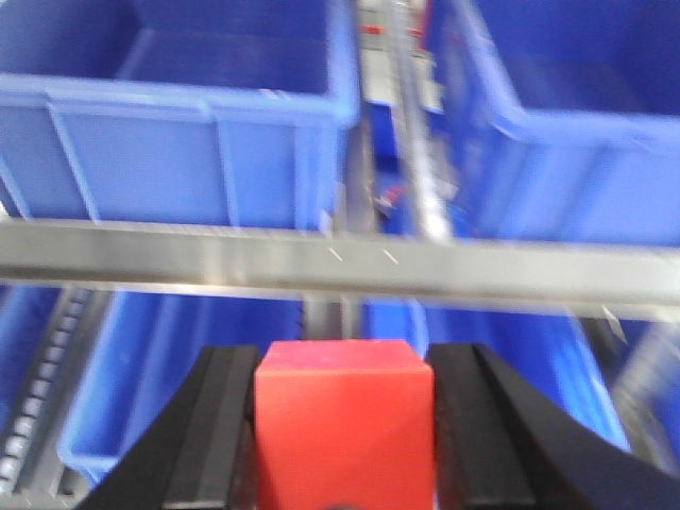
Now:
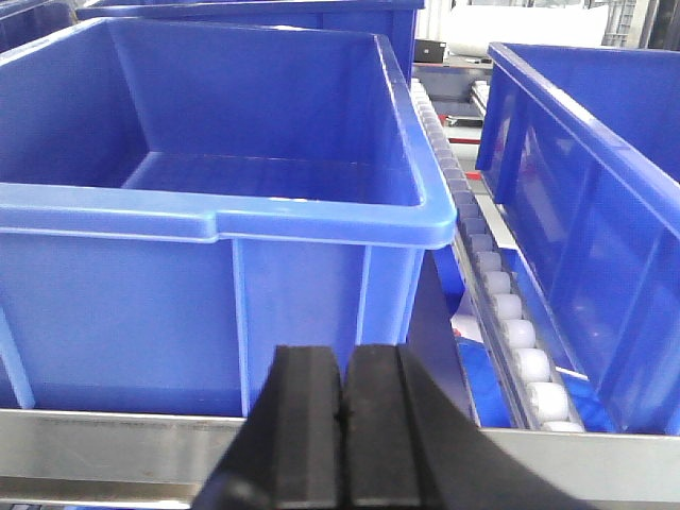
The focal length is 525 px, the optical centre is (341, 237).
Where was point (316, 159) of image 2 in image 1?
[286, 37]
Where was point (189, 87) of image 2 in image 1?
out of view
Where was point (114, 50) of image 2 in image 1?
out of view
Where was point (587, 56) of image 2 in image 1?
out of view
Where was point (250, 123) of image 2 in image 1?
[228, 3]
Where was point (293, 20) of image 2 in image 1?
out of view
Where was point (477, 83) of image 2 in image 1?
out of view
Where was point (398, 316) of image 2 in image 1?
[324, 170]
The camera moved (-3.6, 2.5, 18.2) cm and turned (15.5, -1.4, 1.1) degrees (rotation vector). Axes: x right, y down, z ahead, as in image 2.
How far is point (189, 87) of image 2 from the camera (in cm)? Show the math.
Match in image 1: out of view, so can't triangulate
Depth by eye ≈ 66.9 cm
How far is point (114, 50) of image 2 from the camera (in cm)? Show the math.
Match in image 1: out of view, so can't triangulate
Depth by eye ≈ 64.0 cm
